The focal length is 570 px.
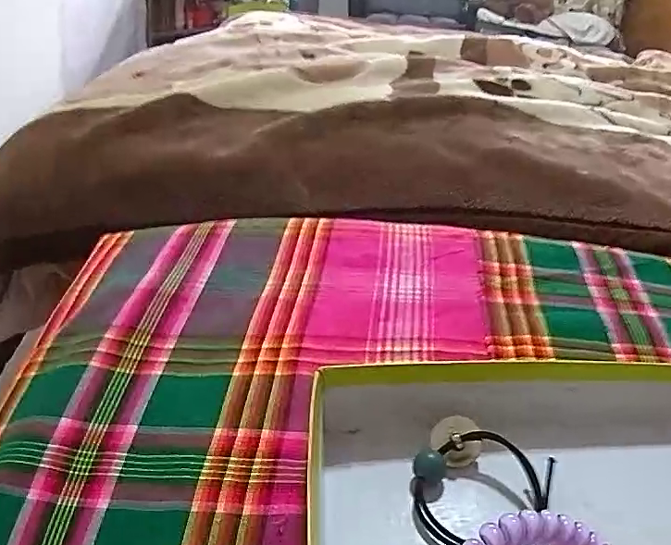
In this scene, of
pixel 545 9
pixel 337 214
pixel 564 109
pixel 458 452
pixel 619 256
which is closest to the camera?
pixel 458 452

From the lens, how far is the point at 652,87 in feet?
3.800

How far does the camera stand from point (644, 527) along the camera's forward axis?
179 millimetres

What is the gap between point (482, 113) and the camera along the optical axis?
2.684 feet

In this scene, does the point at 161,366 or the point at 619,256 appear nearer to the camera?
the point at 161,366

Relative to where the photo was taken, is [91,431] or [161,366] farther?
[161,366]

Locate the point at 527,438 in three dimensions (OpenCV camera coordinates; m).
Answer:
(0.080, 0.068, 0.220)

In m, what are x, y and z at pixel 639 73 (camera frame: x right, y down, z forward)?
(0.697, -0.549, 1.227)

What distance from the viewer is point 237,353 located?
27.8 centimetres

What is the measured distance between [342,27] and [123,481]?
1606mm

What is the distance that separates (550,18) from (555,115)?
1.872 meters

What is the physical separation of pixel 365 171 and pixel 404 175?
0.154ft

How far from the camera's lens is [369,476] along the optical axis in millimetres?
208

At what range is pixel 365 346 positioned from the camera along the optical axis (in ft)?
0.923

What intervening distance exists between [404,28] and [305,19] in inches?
12.27

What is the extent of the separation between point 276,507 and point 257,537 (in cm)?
1.4

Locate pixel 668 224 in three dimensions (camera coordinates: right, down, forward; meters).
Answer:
(0.412, -0.085, 0.640)

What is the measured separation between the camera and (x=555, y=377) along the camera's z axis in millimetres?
220

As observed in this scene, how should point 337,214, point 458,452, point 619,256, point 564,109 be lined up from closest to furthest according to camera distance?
point 458,452 < point 619,256 < point 337,214 < point 564,109

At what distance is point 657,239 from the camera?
0.636 metres

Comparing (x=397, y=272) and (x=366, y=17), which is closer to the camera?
(x=397, y=272)

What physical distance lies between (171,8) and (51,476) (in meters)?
2.680

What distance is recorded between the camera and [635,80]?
1.199 metres
